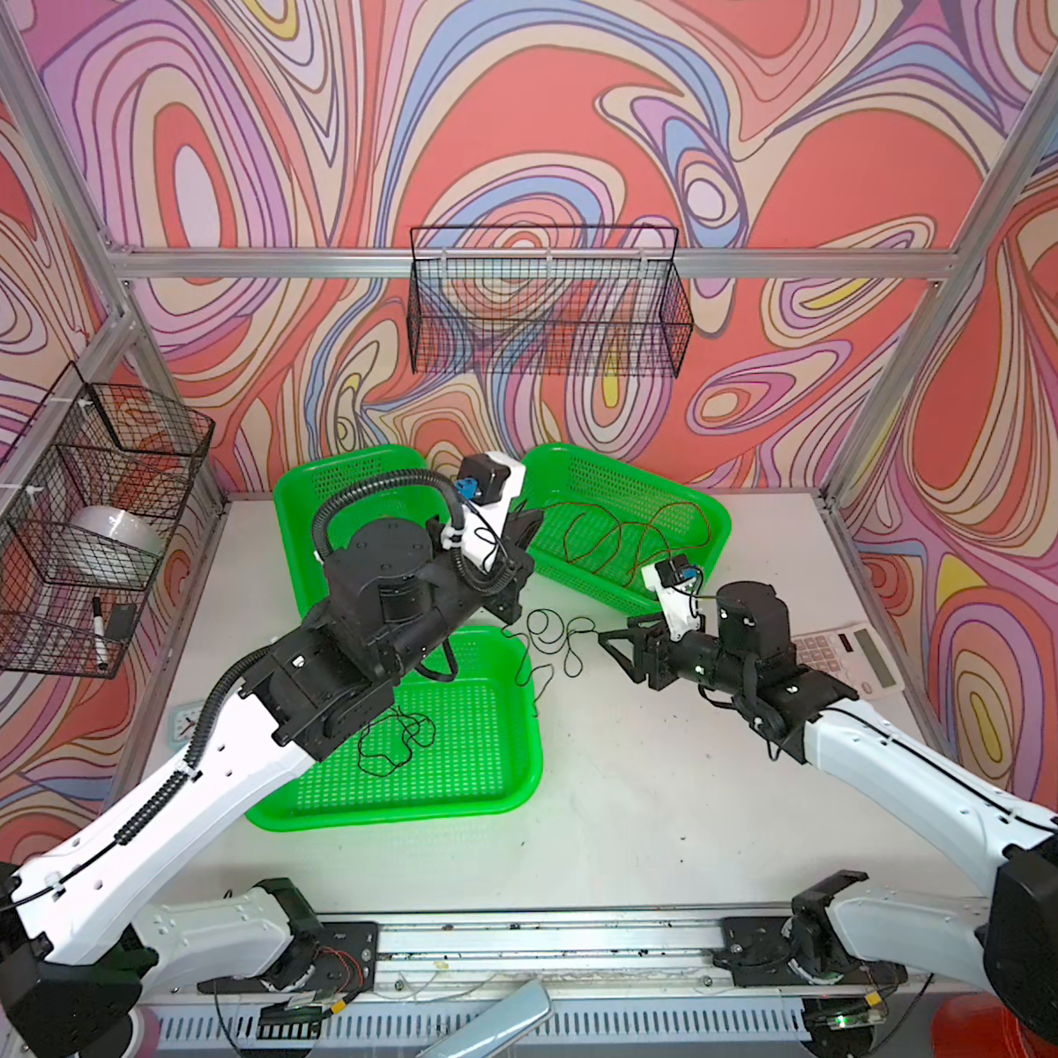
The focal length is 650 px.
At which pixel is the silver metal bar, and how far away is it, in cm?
(505, 1022), 66.2 cm
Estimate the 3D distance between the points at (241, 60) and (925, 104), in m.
0.84
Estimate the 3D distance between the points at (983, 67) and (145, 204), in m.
1.07
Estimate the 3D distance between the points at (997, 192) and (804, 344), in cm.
29.2
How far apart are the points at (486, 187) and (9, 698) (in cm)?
87.4
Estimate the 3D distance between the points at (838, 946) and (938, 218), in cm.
94.9
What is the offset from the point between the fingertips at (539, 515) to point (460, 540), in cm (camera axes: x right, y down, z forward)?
-6.7, 2.6, -10.8
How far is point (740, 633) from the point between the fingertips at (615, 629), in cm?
20.1
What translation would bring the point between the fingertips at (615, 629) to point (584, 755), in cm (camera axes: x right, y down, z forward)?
-2.9, 18.5, 7.7
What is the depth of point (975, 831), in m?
0.46
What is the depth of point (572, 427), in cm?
118.1
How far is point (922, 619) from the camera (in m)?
1.03
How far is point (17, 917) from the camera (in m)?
0.38
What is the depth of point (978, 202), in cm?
88.2
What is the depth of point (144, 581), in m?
0.75
